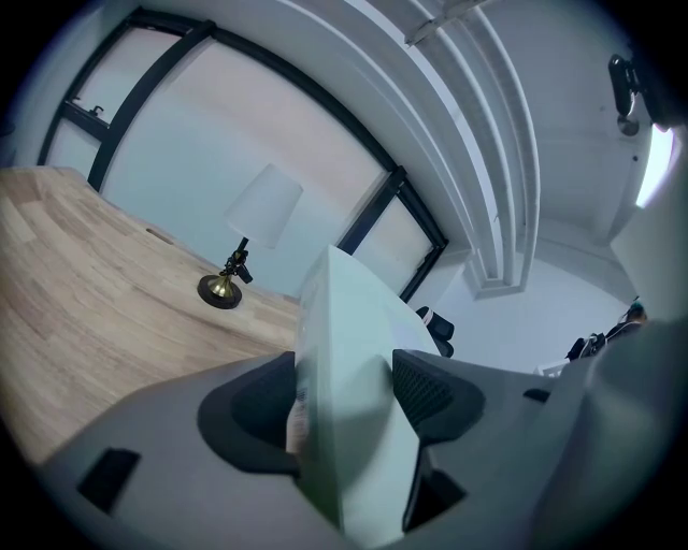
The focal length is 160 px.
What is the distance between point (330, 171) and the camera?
85.5cm

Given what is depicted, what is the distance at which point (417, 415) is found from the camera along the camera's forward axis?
6.1 centimetres

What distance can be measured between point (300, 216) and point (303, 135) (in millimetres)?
462

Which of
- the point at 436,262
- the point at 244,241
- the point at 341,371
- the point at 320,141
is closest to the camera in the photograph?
the point at 341,371

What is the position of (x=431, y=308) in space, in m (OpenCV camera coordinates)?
(0.749, 0.288, 1.287)

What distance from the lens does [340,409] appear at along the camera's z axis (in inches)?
2.42

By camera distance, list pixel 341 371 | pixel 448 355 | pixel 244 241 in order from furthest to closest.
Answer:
pixel 448 355
pixel 244 241
pixel 341 371

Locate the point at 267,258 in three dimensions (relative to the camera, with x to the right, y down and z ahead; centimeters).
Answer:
(-45.8, -10.2, 90.4)

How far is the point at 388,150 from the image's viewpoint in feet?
2.839

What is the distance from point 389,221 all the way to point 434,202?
0.374 meters

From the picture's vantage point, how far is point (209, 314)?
31.5cm

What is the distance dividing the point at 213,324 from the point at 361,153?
3.699ft

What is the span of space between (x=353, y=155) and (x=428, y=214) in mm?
753

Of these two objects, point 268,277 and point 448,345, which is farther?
point 448,345

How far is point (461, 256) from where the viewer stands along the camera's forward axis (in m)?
1.271

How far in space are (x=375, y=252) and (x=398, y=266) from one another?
29.7cm

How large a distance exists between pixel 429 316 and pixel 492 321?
1.159m

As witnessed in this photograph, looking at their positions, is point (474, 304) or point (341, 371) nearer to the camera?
point (341, 371)

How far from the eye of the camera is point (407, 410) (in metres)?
0.070

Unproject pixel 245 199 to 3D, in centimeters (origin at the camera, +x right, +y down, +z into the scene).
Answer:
(-20.8, -16.1, 29.2)

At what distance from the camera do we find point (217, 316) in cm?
32.9

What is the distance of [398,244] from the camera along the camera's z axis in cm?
125.0

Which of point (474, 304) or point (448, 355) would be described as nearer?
point (448, 355)
